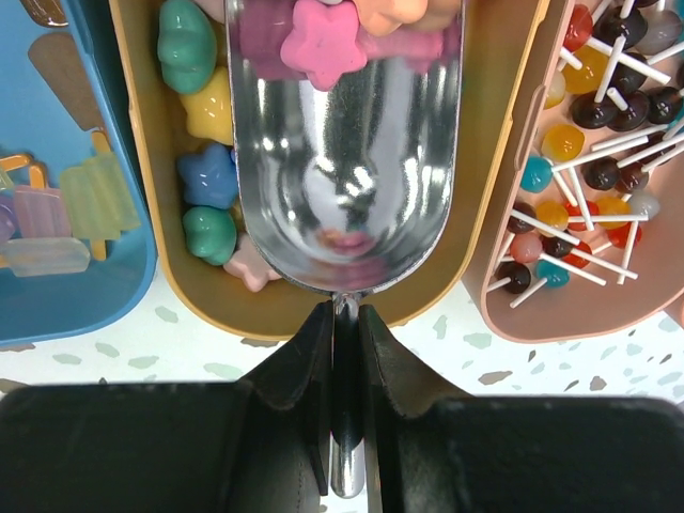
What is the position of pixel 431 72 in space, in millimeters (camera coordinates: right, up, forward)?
(22, 51, 112)

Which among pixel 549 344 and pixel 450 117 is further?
pixel 549 344

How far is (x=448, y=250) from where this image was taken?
0.155 metres

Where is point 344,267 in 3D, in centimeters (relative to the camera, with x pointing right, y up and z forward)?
(-0.2, -0.1, 12.3)

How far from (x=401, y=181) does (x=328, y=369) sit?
5.7 centimetres

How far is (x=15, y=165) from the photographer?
0.136 meters

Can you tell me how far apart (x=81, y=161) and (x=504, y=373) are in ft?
0.830

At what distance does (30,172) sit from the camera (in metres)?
0.138

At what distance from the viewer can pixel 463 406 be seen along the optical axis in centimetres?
3.3

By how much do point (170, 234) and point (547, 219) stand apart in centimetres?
14.9

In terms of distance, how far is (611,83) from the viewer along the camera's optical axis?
5.81 inches

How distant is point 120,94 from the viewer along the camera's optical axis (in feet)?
0.343

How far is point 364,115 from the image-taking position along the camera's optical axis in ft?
0.378

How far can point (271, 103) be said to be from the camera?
114 millimetres

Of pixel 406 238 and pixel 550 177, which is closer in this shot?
pixel 406 238

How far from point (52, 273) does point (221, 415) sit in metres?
0.159

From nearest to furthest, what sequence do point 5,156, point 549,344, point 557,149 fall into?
1. point 5,156
2. point 557,149
3. point 549,344
